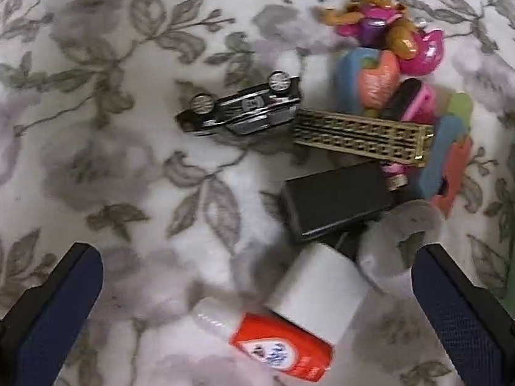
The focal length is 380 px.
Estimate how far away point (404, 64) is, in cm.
23.4
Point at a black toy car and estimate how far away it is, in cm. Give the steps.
Pixel: (241, 110)
Edge pixels: (180, 128), (301, 92)
Size in pixels = sqrt((301 - 180)**2 + (128 - 92)**2) = 126 px
Real size ~ 6.9 cm
Distance = focal length * real size / size in pixels = 380 * 6.9 / 126 = 20.8 cm
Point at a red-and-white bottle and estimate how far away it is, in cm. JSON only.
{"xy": [274, 349], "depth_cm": 16.8}
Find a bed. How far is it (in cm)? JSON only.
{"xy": [20, 60], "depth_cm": 23.5}
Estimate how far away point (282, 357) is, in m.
0.17
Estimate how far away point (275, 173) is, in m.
0.22
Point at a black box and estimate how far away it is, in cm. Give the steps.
Pixel: (333, 201)
Edge pixels: (329, 170), (344, 230)
Size in pixels = sqrt((344 - 329)**2 + (230 - 170)**2) = 62 px
Real size ~ 3.1 cm
Distance = focal length * real size / size in pixels = 380 * 3.1 / 62 = 19.0 cm
